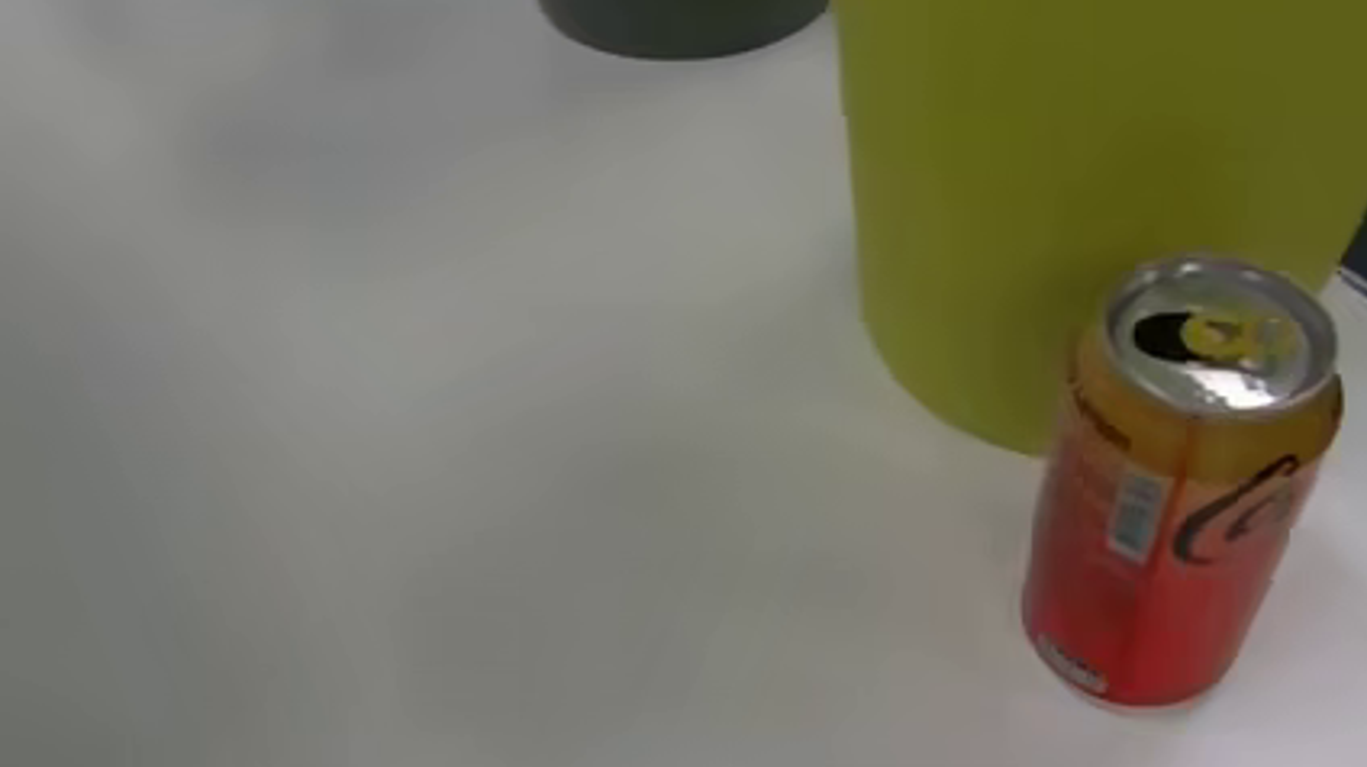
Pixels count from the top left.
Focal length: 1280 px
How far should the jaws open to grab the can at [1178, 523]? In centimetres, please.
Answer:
Close to 6.1 cm.
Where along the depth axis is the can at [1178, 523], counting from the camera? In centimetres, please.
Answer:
Its depth is about 29.9 cm.
